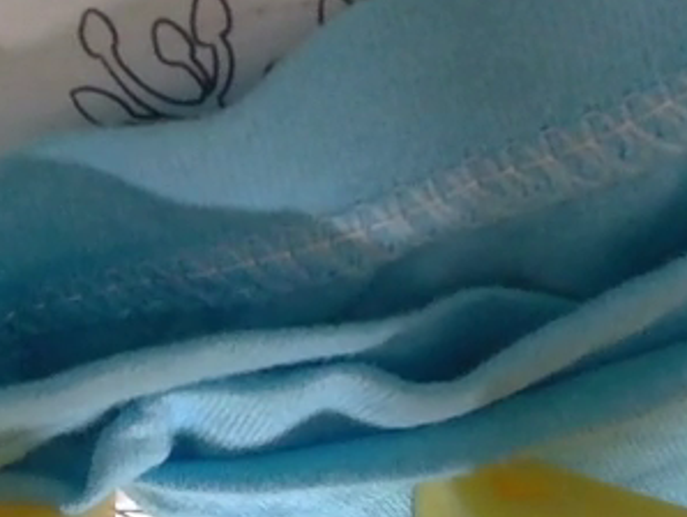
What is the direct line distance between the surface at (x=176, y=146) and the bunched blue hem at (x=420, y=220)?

0.8 in

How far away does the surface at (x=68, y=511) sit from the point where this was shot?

3.1 in

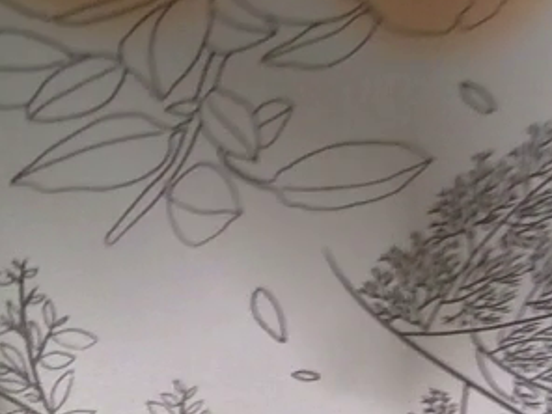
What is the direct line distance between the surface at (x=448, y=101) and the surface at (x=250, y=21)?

1.1 in

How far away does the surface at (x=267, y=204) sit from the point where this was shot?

3.5 in

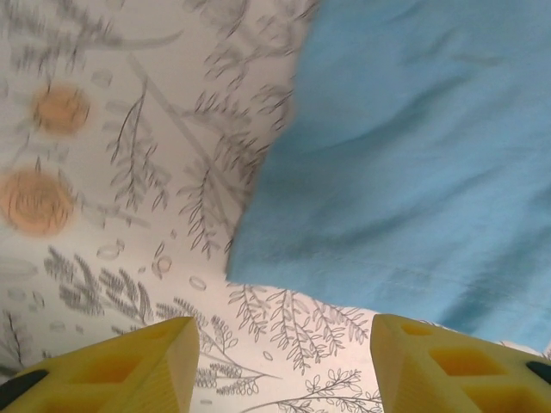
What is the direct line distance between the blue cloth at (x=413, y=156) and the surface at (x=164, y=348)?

4.9 in

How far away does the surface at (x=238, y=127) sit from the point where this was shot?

5.4 in

